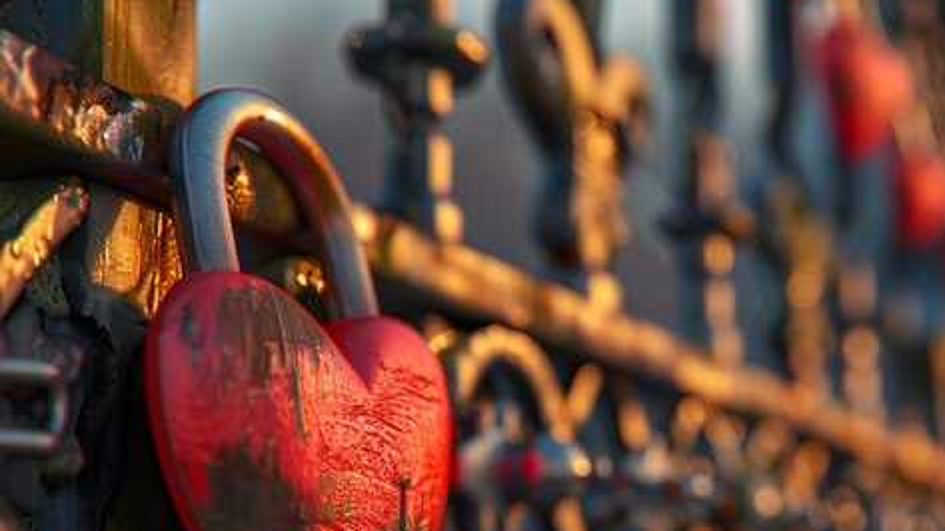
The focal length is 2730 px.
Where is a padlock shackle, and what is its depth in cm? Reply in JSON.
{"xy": [290, 164], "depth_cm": 34.9}
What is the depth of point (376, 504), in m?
0.32
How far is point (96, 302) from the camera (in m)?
0.32
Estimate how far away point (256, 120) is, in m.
0.33
